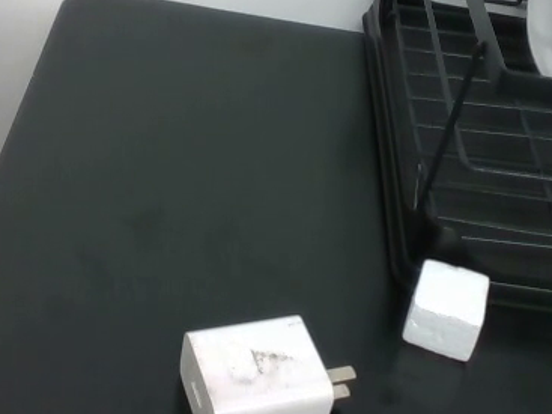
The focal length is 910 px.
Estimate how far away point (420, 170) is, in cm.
50.6
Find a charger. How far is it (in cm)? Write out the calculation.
Location: (257, 381)
Opposite edges: (187, 395), (324, 366)
Size in pixels = sqrt((324 - 187)**2 + (395 - 366)**2) = 140 px
Actual size ~ 6.0 cm
Depth = focal length * actual size / size in pixels = 910 * 6.0 / 140 = 39.0 cm
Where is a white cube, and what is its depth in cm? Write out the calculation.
Location: (447, 309)
Opposite edges: (435, 351), (461, 269)
Size in pixels = sqrt((461 - 435)**2 + (351 - 269)**2) = 86 px
Actual size ~ 4.1 cm
Depth = focal length * actual size / size in pixels = 910 * 4.1 / 86 = 43.4 cm
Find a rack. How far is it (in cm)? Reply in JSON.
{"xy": [521, 178], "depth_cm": 54.6}
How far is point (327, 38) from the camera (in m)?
0.686
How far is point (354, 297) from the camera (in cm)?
46.7
